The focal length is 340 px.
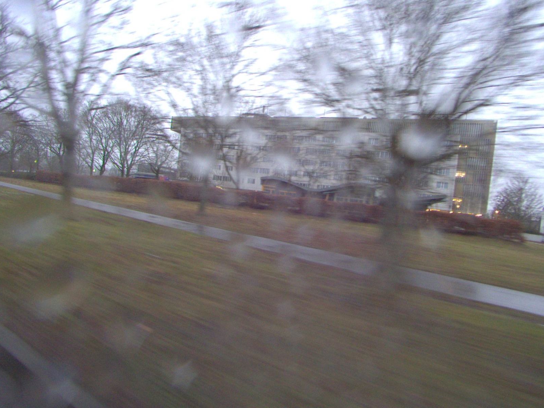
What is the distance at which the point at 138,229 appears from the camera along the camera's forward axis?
10450 mm

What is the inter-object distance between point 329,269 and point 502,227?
28.5 metres

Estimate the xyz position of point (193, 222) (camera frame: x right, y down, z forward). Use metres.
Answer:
(-3.70, 0.86, 16.06)

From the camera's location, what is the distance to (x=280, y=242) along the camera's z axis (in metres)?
11.8

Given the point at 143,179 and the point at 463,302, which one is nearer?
the point at 463,302

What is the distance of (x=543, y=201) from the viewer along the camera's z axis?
56268 millimetres

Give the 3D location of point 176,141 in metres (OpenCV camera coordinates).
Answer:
(-4.89, -3.09, 17.53)

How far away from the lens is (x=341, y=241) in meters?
15.1

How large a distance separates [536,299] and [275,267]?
214 inches

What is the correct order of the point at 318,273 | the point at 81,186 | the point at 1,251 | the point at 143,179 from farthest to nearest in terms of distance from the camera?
the point at 81,186 > the point at 143,179 > the point at 318,273 > the point at 1,251

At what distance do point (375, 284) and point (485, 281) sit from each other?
3.61 meters

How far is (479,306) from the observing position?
5723mm

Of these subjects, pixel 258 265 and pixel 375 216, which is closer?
pixel 258 265

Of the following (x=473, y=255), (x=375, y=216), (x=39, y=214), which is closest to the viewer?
(x=39, y=214)

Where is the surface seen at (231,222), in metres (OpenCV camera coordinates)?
(-2.27, 1.00, 18.82)

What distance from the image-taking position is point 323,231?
1970 cm

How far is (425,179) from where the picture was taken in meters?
5.20

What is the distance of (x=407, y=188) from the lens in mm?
5267

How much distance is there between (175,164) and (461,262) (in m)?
19.5

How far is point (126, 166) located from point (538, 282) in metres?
53.8

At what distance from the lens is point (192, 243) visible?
8.95 metres

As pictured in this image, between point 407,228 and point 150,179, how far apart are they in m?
44.5
